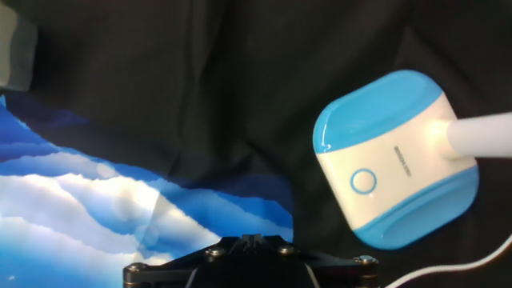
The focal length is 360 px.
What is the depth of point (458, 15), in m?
0.415
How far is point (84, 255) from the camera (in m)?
0.377
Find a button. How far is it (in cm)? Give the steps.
Position in the image: (363, 181)
Opposite edges: (354, 190), (372, 173)
Size in pixels = √((372 - 354)² + (190 - 173)²) = 25 px
Real size ≈ 2.6 cm
Depth = focal length · real size / size in pixels = 360 · 2.6 / 25 = 37.4 cm
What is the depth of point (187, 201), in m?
0.385
